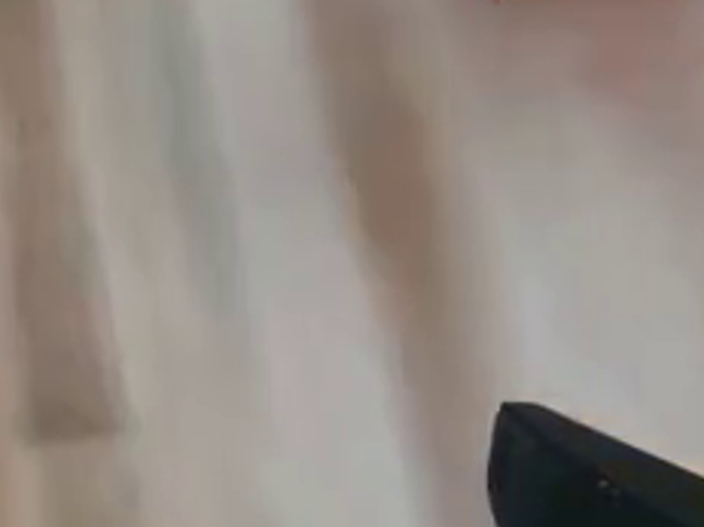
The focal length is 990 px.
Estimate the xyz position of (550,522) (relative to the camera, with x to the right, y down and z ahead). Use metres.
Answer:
(0.018, 0.024, 0.098)

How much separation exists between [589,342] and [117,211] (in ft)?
0.567

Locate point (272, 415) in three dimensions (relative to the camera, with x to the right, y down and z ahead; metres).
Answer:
(-0.028, 0.052, 0.338)

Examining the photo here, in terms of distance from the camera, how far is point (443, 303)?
35.0cm

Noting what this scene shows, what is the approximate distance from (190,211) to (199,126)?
3.6cm

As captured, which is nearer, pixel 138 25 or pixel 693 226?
pixel 693 226

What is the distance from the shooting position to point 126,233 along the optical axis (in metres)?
0.368

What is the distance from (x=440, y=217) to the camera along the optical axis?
36.1 centimetres

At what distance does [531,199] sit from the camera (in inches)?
14.21

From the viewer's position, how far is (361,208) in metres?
0.365

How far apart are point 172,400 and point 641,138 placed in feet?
0.604

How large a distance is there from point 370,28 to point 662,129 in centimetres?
11.0

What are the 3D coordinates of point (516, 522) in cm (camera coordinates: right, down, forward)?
(1.6, 2.6, 10.4)

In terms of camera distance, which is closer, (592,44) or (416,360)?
(416,360)

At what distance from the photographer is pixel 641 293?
0.346 m

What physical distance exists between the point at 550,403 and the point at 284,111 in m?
0.143

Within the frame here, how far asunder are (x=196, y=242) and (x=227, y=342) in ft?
0.136

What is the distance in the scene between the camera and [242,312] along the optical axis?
353 millimetres

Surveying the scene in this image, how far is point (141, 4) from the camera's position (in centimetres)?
40.7

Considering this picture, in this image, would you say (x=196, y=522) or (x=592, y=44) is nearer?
(x=196, y=522)

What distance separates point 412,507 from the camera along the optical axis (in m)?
0.324
